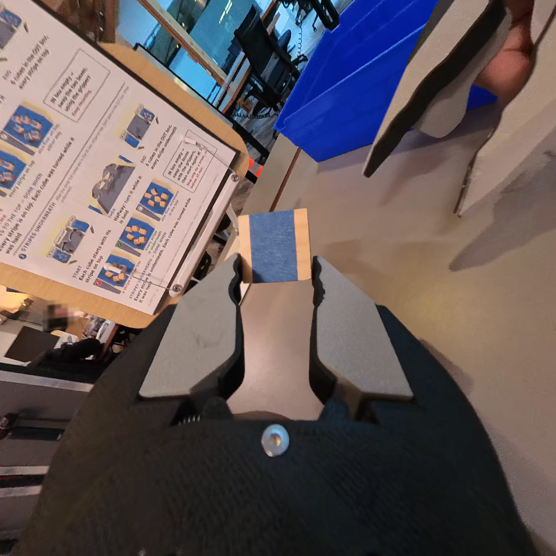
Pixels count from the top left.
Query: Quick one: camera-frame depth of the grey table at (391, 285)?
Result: about 228 mm
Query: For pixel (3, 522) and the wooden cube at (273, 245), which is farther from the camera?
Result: pixel (3, 522)
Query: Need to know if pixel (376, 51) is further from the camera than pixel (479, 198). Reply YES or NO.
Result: YES
